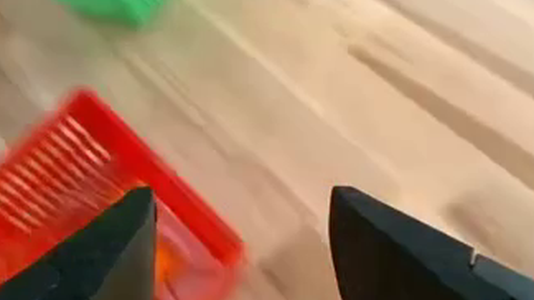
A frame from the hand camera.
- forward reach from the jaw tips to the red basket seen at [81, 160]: 22.0 cm
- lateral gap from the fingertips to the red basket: Left: 8.8 cm
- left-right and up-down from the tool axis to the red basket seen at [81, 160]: Left: 8.8 cm, then down: 9.4 cm
